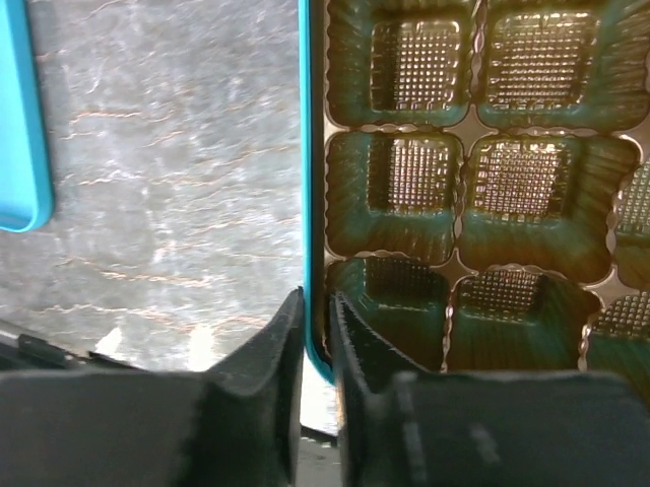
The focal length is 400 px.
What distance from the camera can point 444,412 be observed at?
3.2 centimetres

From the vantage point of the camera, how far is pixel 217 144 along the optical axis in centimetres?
19.1

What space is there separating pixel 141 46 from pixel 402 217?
0.150 metres

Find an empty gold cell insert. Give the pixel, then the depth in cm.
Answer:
(477, 172), 13.7 cm

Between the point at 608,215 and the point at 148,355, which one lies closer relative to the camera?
the point at 608,215

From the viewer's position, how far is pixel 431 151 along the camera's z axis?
0.137 metres

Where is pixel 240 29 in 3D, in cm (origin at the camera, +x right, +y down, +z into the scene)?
(-3.6, -9.3, 17.1)

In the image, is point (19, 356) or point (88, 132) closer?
point (88, 132)

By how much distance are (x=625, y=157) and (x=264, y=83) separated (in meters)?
0.138

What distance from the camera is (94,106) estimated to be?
207mm

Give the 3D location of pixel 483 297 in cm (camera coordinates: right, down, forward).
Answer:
(5.8, 1.9, 14.2)

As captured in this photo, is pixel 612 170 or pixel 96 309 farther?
pixel 96 309

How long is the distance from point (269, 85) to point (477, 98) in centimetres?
8.9

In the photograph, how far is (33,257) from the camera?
0.258 meters

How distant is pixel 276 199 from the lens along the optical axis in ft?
0.625

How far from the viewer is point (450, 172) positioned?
138 mm

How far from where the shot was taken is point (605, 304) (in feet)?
0.417

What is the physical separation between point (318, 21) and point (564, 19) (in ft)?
0.258
